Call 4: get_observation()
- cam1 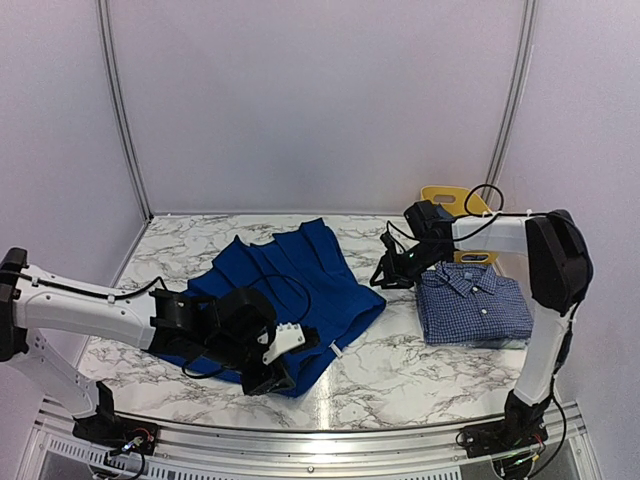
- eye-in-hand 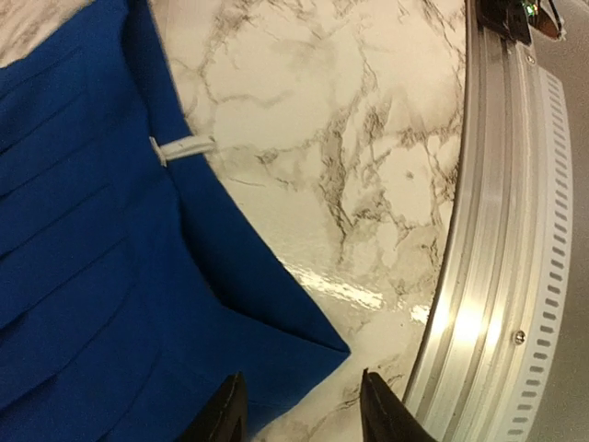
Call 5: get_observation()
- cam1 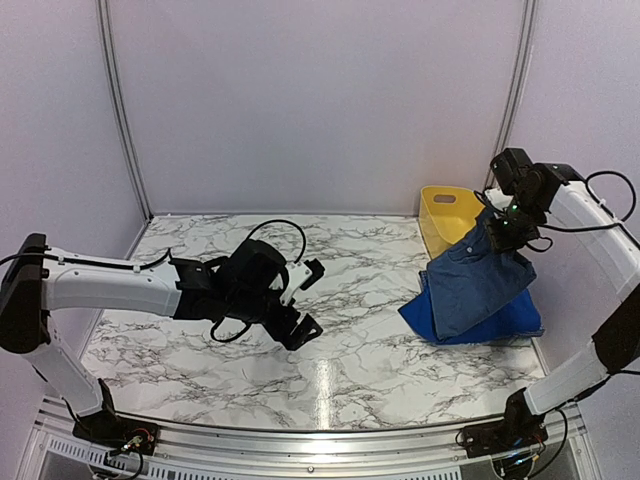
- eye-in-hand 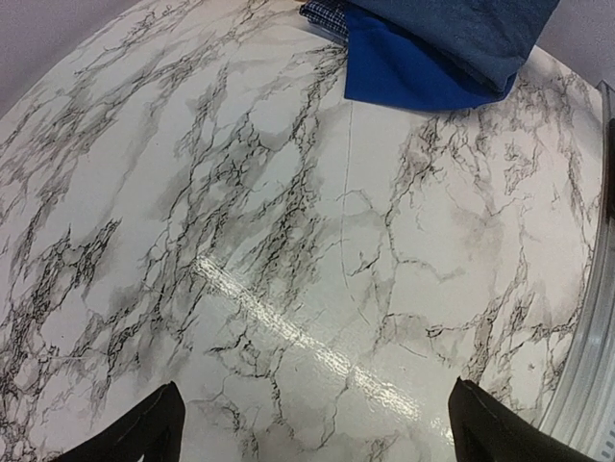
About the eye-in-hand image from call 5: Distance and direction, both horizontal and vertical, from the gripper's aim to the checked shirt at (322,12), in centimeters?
Right: 0.8 cm and up: 18.7 cm

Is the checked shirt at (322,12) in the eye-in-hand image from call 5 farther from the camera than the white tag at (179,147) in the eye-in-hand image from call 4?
Yes

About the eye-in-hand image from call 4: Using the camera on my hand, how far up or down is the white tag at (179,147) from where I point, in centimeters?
Up: 5.6 cm

